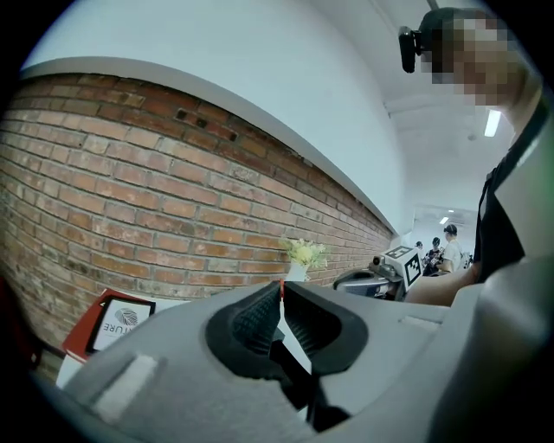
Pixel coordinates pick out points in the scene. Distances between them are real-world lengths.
### Distance of the spot at (251, 208) relative to the spot at (371, 295)?
45.2 cm

### Camera distance of the spot at (371, 295)?
About 19.3 cm.

### between the spot at (251, 208) and the spot at (184, 239) which is further from camera
The spot at (251, 208) lies farther out.

### Depth estimate for the spot at (338, 281), please.
23.0 cm.

### Checking: how far is the spot at (277, 245) from my camera right now?
Somewhere near 58.7 cm.

